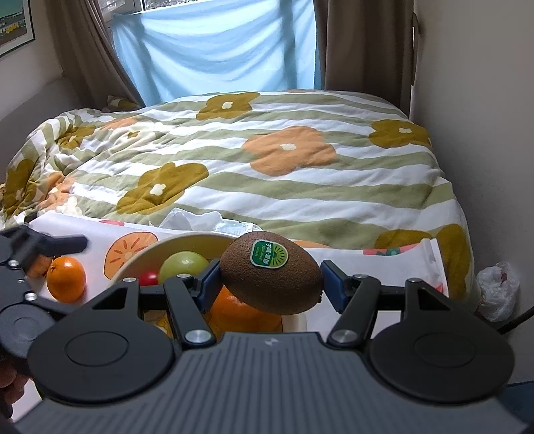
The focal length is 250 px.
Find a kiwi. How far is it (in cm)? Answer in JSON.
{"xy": [271, 277], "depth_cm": 11.6}
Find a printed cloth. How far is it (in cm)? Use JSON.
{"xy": [100, 230], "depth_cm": 31.7}
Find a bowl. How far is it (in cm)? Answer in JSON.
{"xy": [140, 264], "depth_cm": 23.4}
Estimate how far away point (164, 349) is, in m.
0.049
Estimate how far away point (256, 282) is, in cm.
11.6
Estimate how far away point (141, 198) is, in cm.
67.4
